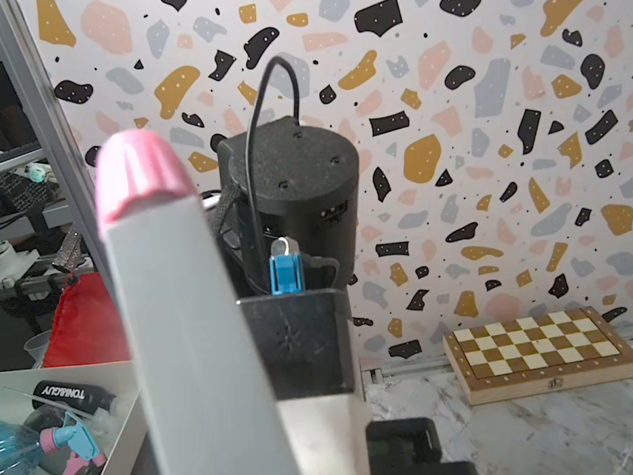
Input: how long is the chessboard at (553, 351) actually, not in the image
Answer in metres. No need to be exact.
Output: 0.25m
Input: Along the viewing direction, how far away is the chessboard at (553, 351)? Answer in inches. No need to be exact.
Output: 27in
